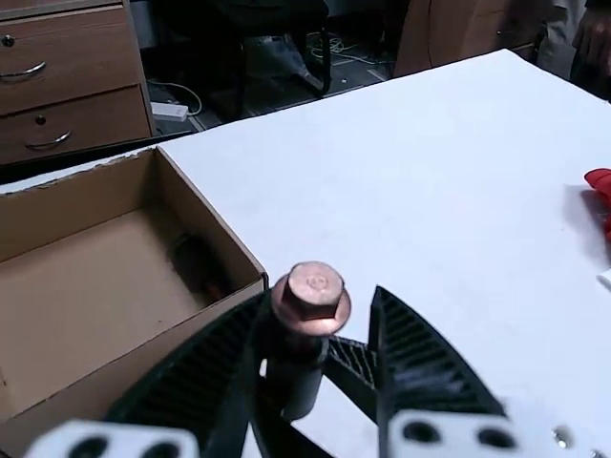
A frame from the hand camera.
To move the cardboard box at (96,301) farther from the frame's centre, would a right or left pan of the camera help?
right
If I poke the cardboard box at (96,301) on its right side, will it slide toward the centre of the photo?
no
